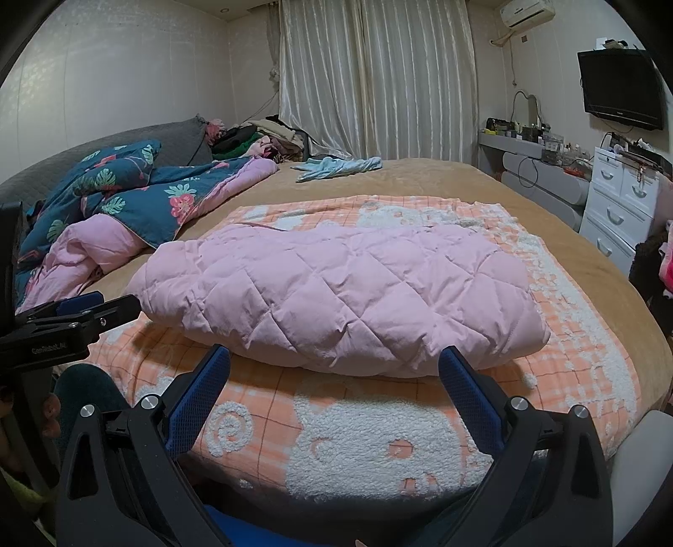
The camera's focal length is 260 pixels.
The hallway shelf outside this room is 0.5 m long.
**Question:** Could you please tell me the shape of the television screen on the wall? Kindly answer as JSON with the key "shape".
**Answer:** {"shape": "rectangular"}

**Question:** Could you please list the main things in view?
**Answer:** A bed, a pink quilted cover, an orange and white blanket, floral bedding, clothes, curtains, a television, an air conditioner, white drawers and black grippers.

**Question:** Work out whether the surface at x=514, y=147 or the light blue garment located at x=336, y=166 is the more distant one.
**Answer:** the surface at x=514, y=147

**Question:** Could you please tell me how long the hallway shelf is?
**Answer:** It is 0.5 m long.

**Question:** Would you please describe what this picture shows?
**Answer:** A bedroom is seen from a gripper's camera, with a folded pink quilted cover lying on an orange and white blanket on a bed.

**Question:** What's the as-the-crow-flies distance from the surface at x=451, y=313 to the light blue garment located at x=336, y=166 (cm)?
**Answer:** 127.3 cm

